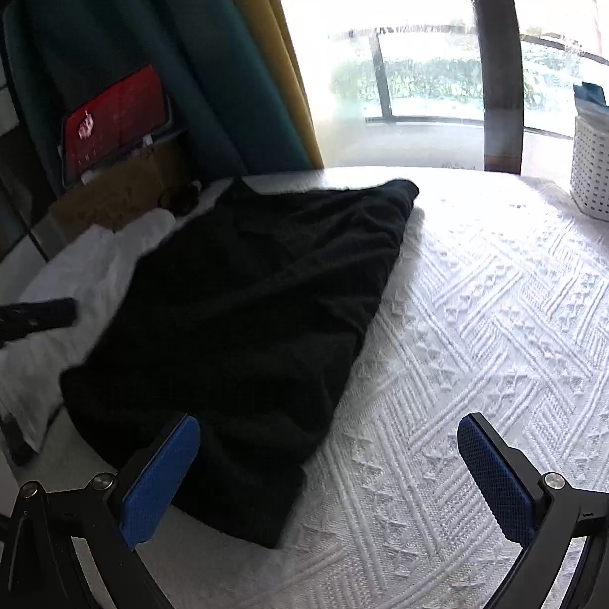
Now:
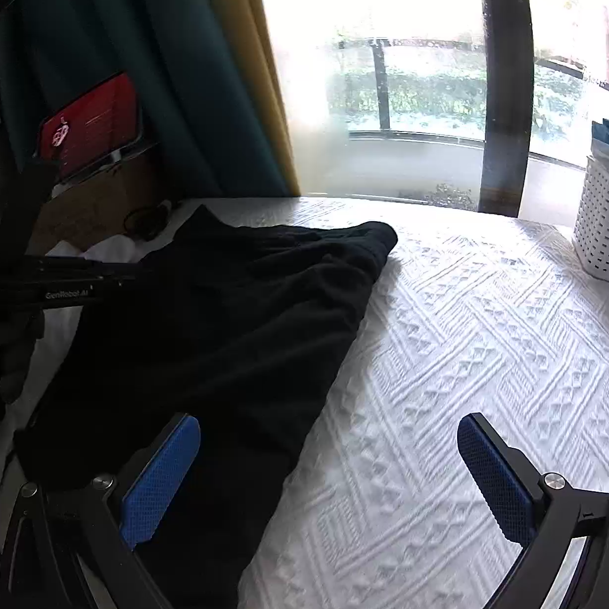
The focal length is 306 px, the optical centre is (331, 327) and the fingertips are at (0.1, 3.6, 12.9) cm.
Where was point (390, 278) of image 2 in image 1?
[416, 222]
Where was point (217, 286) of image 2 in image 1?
[256, 241]
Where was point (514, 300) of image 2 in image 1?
[523, 233]
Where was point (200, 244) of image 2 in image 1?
[237, 210]
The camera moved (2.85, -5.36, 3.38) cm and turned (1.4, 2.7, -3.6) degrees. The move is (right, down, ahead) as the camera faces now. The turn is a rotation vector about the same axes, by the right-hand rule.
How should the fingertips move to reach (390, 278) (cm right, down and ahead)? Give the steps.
Match in image 1: (416, 222)
Lens distortion: too large to triangulate
Estimated depth ~ 26.7 cm
Right of the camera ~ 5.3 cm
Down from the camera ~ -4.4 cm
From the fingertips = (right, down, depth) - fingertips = (5.3, -4.4, 26.7) - (0.1, 3.6, 12.9) = (5.2, -8.0, 13.8) cm
Would the fingertips close on that exact spot? no
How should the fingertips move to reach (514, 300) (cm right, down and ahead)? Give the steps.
Match in image 1: (523, 233)
Lens distortion: too large to triangulate
Estimated depth ~ 23.1 cm
Right of the camera ~ 16.0 cm
Down from the camera ~ -2.4 cm
From the fingertips = (right, down, depth) - fingertips = (16.0, -2.4, 23.1) - (0.1, 3.6, 12.9) = (15.9, -6.0, 10.2) cm
Would the fingertips close on that exact spot? no
